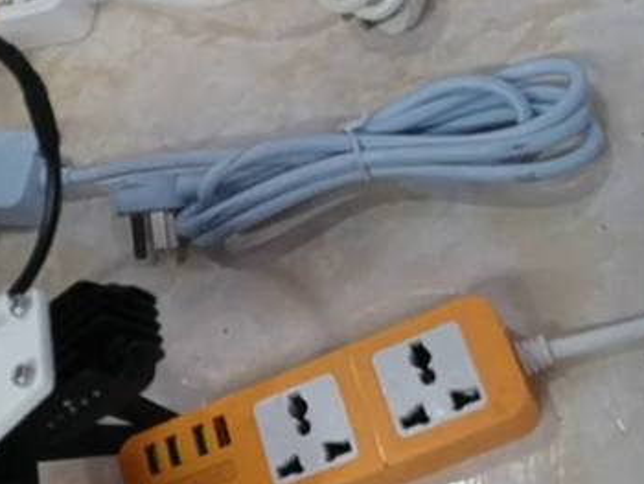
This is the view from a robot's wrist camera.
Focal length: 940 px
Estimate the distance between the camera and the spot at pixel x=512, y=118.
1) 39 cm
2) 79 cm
1) 39 cm

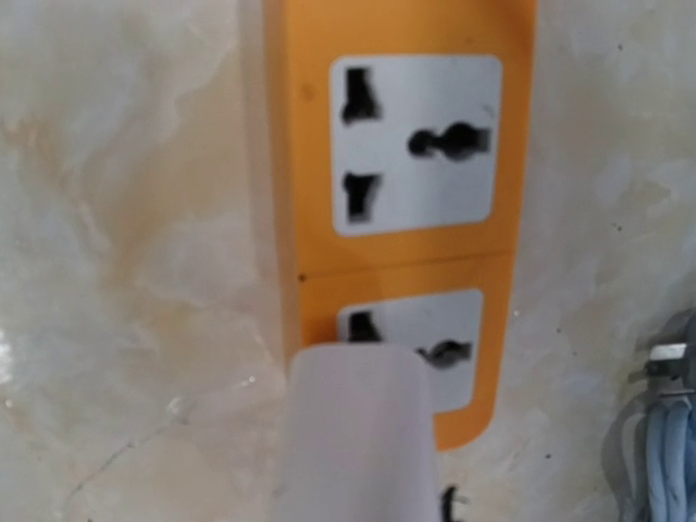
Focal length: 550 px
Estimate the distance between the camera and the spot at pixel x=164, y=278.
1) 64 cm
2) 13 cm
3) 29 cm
2) 13 cm

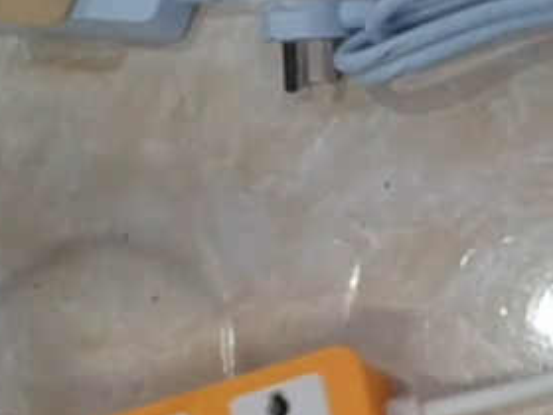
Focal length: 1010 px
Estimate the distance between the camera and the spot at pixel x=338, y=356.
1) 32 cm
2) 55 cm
1) 32 cm

